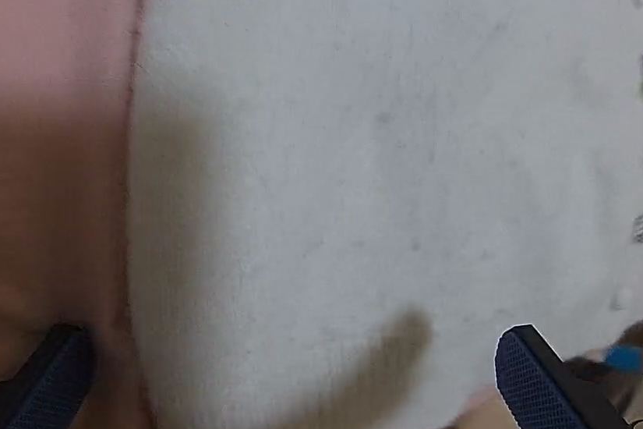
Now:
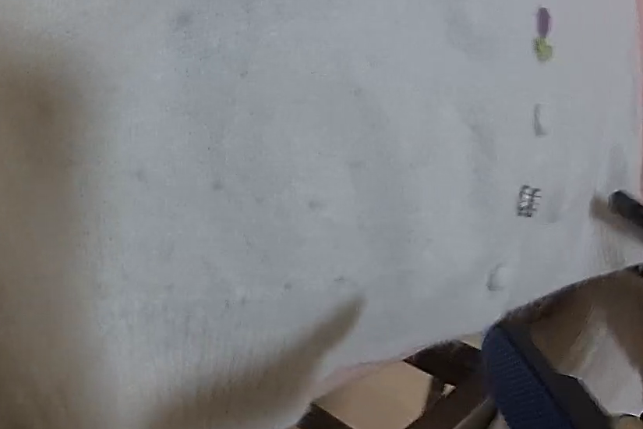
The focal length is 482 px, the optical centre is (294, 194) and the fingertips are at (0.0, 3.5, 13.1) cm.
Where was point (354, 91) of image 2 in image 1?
[510, 161]
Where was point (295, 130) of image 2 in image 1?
[469, 198]
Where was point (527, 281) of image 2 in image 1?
out of view
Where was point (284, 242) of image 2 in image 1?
[464, 285]
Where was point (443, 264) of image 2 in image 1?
[577, 292]
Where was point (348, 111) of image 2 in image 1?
[506, 177]
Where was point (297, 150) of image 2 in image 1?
[471, 214]
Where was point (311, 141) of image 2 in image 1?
[481, 205]
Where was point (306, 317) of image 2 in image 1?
[477, 342]
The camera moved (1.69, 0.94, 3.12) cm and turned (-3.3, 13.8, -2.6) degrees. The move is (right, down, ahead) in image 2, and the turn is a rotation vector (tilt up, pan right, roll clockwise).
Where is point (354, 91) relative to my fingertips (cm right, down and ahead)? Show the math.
Match in image 1: (510, 161)
Lens distortion: significant, but it mostly cancels in the depth
Without the rotation = (510, 161) rotated by (3.3, -13.8, 2.6) degrees = (384, 143)
Parallax in y = 143 − 91 = 52 px
Pixels from centre = 143 − 194 = -51 px
Depth = (focal length × move down − pixels from centre × move ahead) / parallax = (482 × 0.94 − (-51) × 3.12) / 52 = (453.08 − (-159.12)) / 52 = 612.2 / 52 = 11.8 cm
Right of the camera = (x − centre x) × depth / focal length = (354 − 294) × 11.8 / 482 = 1.5 cm
Down from the camera = (y − centre y) × depth / focal length = (91 − 194) × 11.8 / 482 = -2.5 cm
From the fingertips = (right, down, depth) − fingertips = (1.5, -2.5, 11.8) − (0.0, 3.5, 13.1) = (1.5, -6.0, -1.3) cm
Would the fingertips close on that exact spot? no
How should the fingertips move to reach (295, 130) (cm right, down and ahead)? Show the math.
Match in image 1: (469, 198)
Lens distortion: too large to triangulate
Depth ≈ 11.1 cm
Right of the camera = (x − centre x) × depth / focal length = (295 − 294) × 11.1 / 482 = 0.0 cm
Down from the camera = (y − centre y) × depth / focal length = (130 − 194) × 11.1 / 482 = -1.5 cm
From the fingertips = (right, down, depth) − fingertips = (0.0, -1.5, 11.1) − (0.0, 3.5, 13.1) = (0.0, -5.0, -2.0) cm
Would the fingertips close on that exact spot? no
